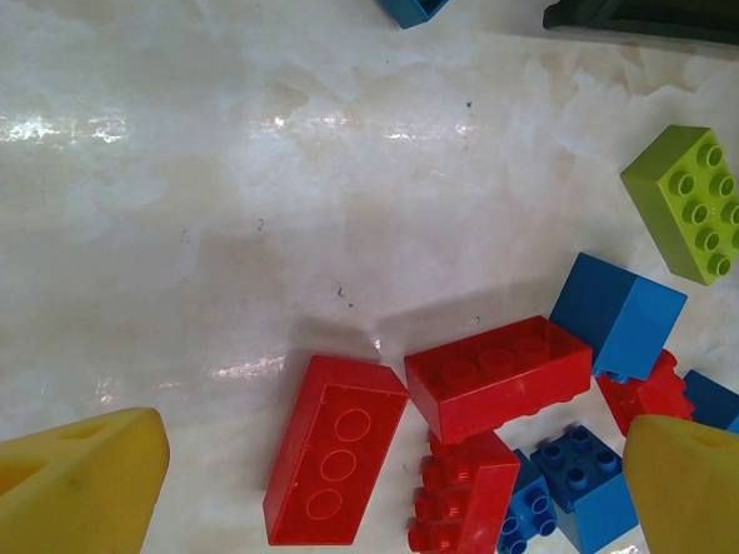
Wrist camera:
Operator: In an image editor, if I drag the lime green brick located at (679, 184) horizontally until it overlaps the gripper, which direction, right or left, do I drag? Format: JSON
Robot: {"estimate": "left"}
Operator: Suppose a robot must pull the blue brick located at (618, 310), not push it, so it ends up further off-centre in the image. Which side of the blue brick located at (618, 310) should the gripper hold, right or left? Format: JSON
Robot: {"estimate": "right"}
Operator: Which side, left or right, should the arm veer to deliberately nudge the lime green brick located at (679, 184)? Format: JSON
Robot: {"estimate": "right"}
